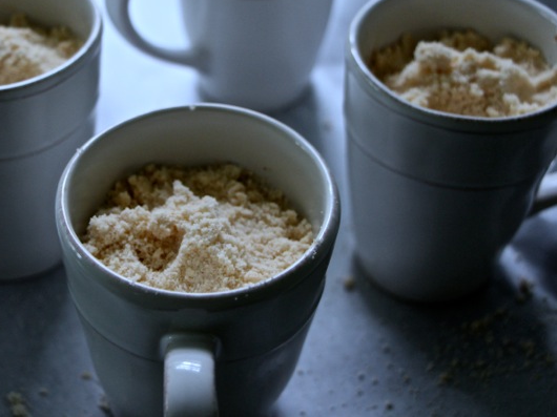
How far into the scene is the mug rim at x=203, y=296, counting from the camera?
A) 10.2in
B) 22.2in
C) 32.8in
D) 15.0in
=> D
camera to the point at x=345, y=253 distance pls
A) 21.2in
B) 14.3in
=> A
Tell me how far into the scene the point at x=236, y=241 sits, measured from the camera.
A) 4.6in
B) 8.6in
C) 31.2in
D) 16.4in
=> D
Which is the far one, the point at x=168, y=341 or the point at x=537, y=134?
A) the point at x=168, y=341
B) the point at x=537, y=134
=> B
